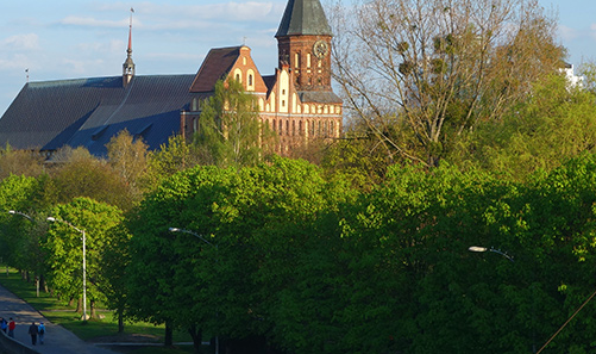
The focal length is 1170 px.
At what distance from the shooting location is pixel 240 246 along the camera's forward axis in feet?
172

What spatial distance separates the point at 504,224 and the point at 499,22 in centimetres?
2237

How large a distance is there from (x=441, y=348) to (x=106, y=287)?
27.8 metres

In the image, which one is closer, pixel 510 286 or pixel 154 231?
pixel 510 286

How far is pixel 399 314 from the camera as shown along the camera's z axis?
141 feet

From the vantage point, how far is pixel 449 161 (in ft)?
185

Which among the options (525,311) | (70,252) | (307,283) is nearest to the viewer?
(525,311)

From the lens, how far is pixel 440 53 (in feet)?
193

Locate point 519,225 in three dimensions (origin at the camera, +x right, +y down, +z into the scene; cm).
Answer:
(703, 154, 3774)

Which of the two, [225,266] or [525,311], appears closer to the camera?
[525,311]

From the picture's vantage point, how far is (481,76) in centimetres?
5850

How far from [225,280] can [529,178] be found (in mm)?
15875

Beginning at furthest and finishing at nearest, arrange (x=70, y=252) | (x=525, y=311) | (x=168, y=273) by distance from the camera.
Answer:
(x=70, y=252), (x=168, y=273), (x=525, y=311)

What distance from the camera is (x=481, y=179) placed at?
44434mm

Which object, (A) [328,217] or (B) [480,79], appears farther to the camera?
(B) [480,79]

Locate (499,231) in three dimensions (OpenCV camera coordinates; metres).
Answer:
(6.63, 1.80, 39.14)

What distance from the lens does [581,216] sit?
37523mm

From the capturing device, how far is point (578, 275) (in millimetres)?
36774

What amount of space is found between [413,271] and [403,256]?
79 centimetres

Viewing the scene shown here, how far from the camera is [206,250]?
2069 inches

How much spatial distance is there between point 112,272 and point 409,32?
19.8m

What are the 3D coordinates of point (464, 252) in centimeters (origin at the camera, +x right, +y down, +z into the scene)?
(578, 260, 4119)

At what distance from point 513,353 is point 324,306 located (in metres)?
9.76
